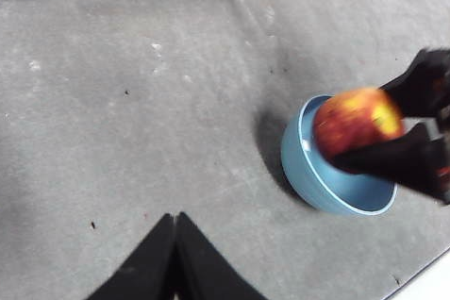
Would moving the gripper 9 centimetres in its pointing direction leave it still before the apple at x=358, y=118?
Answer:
yes
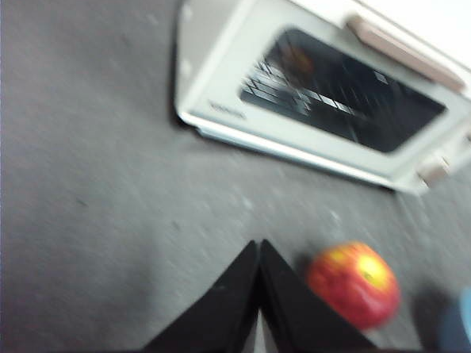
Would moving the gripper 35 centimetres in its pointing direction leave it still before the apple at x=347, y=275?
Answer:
no
